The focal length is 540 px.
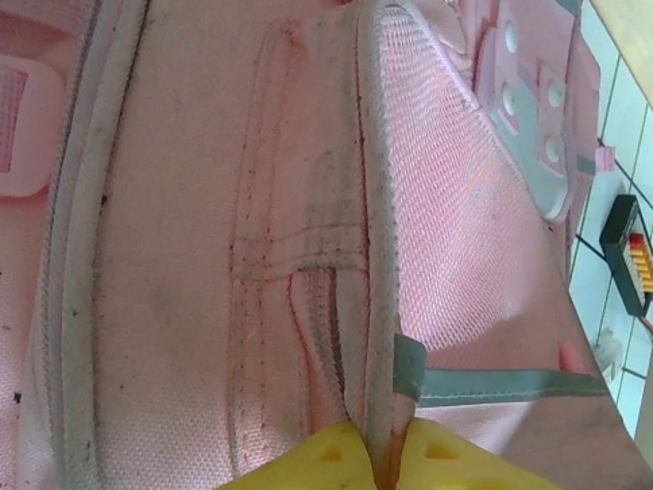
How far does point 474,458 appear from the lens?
0.249 feet

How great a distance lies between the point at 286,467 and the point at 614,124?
0.56m

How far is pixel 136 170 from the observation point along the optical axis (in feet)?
0.44

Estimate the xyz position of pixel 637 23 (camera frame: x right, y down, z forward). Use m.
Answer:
(0.291, -0.207, 0.482)

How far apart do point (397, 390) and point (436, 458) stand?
0.045ft

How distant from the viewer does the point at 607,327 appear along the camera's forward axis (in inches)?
22.28

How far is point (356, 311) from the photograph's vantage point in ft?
0.33

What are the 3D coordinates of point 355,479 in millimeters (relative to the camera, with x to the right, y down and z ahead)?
(4, 32, 71)

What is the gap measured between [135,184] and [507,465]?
105mm

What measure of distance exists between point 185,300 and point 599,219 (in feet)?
1.66

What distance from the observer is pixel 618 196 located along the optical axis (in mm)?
547

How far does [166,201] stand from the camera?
136 millimetres

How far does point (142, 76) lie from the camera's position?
13.9cm

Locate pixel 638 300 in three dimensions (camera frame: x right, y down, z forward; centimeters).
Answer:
(35.4, 6.3, 57.6)

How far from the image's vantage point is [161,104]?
141mm

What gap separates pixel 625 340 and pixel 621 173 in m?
0.20

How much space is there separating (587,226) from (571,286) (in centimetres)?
6.5

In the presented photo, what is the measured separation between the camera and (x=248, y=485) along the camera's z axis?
7.1cm
